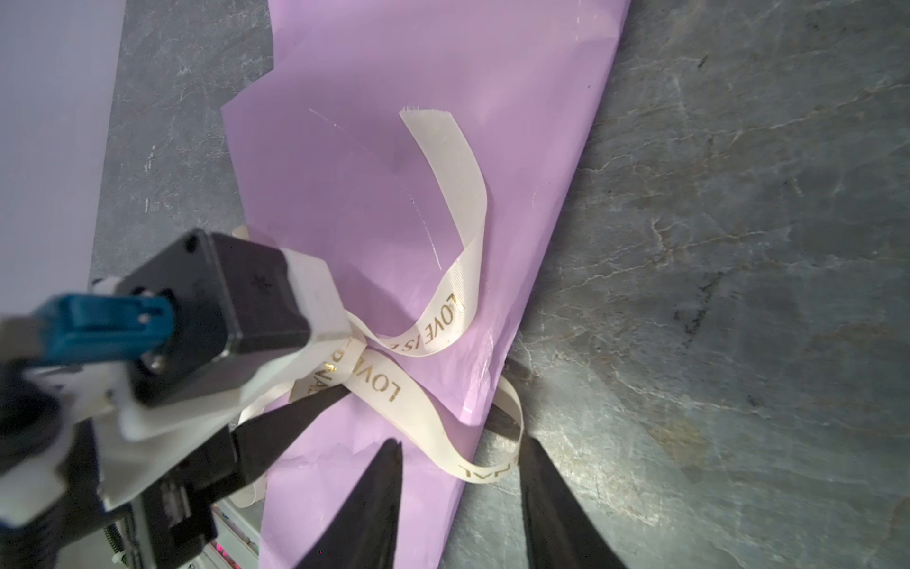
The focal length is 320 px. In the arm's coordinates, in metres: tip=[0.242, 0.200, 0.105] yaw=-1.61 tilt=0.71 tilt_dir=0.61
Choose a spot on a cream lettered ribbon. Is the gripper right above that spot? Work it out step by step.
Cream lettered ribbon: pixel (361, 368)
Where the gripper would land: (534, 382)
Offset right in the picture ≈ -0.085 m
Offset up in the picture ≈ 0.008 m
Picture right, in the arm's axes = (cos(yaw), sin(yaw)) = (cos(-1.61), sin(-1.61)) = (-0.039, -0.999)
Picture up, in the arm's axes = (-sin(yaw), cos(yaw)) = (0.999, -0.039)
Move = offset right × picture right + offset up × picture up = -0.085 × (-0.039, -0.999) + 0.008 × (0.999, -0.039) = (0.011, 0.085) m
Target = tip + move = (0.242, 0.200) + (0.011, 0.085) = (0.253, 0.285) m
Length of the move = √(0.011² + 0.085²) = 0.086 m
Lined up (within 0.02 m)? 0.086 ≥ 0.02, so no
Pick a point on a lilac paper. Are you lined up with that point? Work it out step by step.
Lilac paper: pixel (507, 64)
Where the gripper would land: (534, 382)
Offset right in the picture ≈ -0.001 m
Offset up in the picture ≈ 0.151 m
Picture right, in the arm's axes = (cos(yaw), sin(yaw)) = (cos(-1.61), sin(-1.61)) = (-0.039, -0.999)
Picture up, in the arm's axes = (-sin(yaw), cos(yaw)) = (0.999, -0.039)
Move = offset right × picture right + offset up × picture up = -0.001 × (-0.039, -0.999) + 0.151 × (0.999, -0.039) = (0.151, -0.005) m
Target = tip + move = (0.242, 0.200) + (0.151, -0.005) = (0.393, 0.195) m
Length of the move = √(0.151² + (-0.005)²) = 0.151 m
Lined up (within 0.02 m)? 0.151 ≥ 0.02, so no
